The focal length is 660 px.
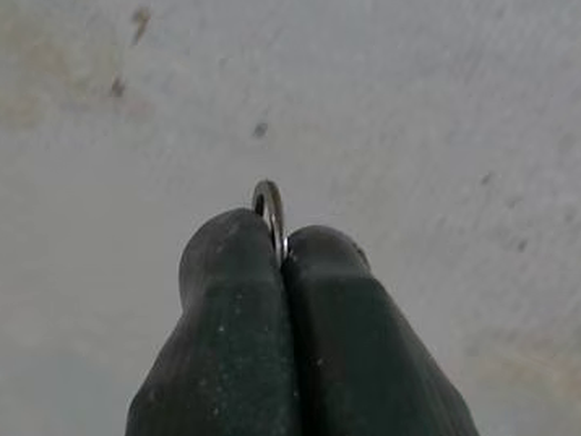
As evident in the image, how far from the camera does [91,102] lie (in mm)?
227

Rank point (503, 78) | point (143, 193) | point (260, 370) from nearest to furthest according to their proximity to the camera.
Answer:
point (260, 370)
point (503, 78)
point (143, 193)

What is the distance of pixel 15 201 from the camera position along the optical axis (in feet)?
0.843

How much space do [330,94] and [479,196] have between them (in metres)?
0.051

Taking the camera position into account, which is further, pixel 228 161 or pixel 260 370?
pixel 228 161

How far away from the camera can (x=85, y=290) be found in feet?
0.850

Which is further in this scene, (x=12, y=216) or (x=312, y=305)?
(x=12, y=216)

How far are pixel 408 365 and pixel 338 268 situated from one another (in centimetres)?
1.8

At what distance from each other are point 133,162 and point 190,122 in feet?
0.098

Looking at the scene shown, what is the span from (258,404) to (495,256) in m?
0.145

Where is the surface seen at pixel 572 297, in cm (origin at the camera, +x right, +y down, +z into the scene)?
(7.7, 2.2, 18.6)

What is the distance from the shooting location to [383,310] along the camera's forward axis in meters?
0.073

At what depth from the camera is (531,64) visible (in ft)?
0.551

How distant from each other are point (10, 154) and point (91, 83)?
5.3cm

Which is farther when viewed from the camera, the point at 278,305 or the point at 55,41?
the point at 55,41

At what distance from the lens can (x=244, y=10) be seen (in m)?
0.192

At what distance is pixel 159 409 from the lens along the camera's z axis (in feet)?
0.197

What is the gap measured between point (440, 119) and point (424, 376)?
5.00 inches

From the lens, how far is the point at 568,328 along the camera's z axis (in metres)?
0.190

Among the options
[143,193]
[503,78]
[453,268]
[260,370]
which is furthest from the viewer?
[143,193]

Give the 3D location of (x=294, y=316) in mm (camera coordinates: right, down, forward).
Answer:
(0, 11, 74)

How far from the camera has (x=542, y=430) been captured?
20.5cm

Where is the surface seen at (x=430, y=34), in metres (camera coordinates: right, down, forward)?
(0.036, -0.048, 0.174)
